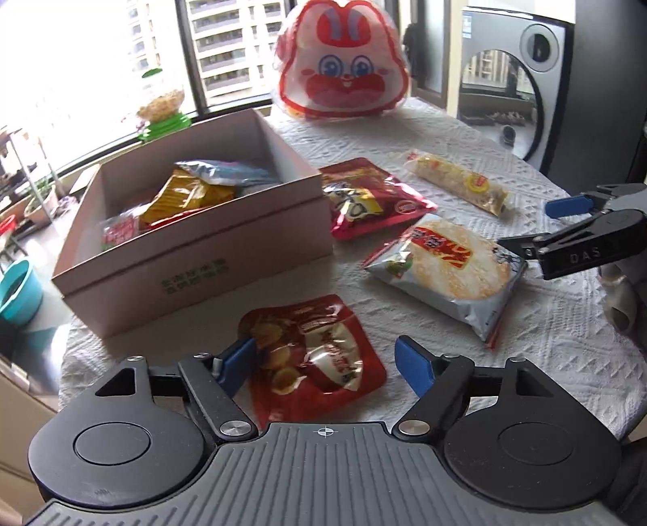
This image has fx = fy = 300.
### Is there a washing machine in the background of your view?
Yes, a front-loading machine stands in the background at the upper right.

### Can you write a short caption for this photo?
A robot gripper faces a table scattered with colorful snack packets beside an open box.

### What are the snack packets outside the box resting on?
A white textured tablecloth.

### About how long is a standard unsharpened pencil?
A standard unsharpened pencil is about 19 centimeters, or 7.5 inches, long.

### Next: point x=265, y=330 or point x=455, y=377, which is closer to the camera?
point x=455, y=377

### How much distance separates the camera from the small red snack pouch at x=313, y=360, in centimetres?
13.8

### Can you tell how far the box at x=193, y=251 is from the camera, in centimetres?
17.4

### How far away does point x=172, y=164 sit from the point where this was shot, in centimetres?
29.7

